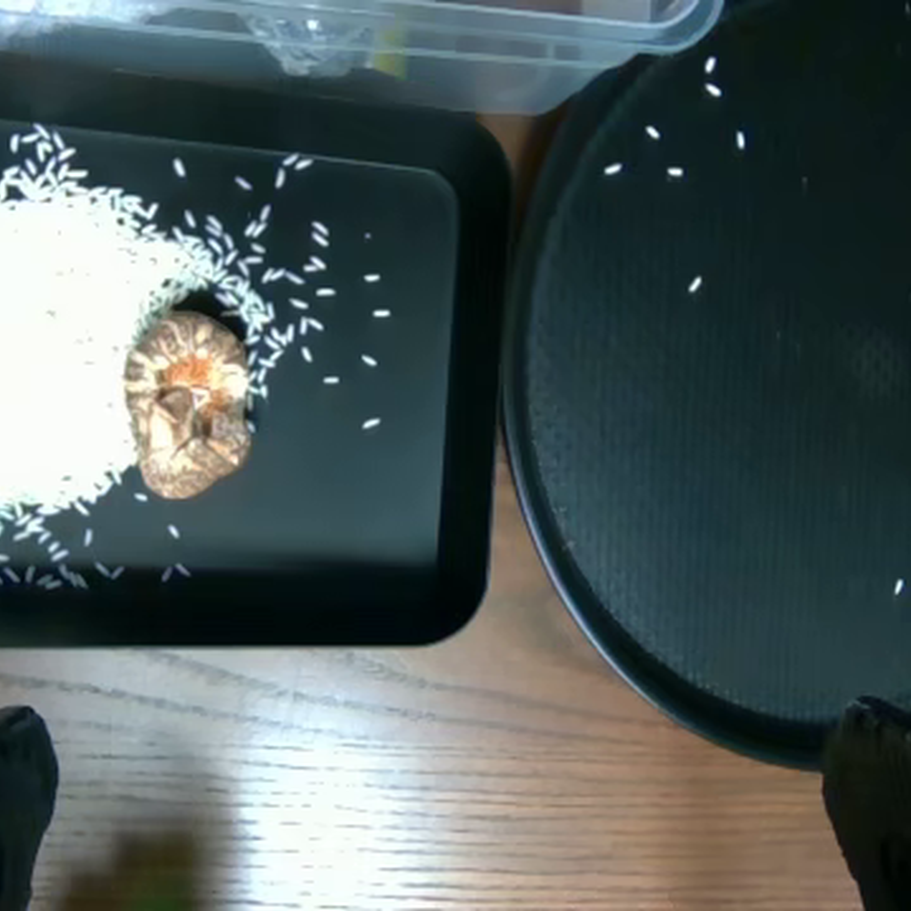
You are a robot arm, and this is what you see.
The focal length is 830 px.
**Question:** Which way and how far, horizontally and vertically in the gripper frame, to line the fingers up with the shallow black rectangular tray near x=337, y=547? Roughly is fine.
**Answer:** 2 inches to the left, 4 inches down

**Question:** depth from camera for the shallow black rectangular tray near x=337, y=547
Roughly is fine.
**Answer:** 13 inches

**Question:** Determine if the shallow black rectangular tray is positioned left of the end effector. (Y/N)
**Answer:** Y

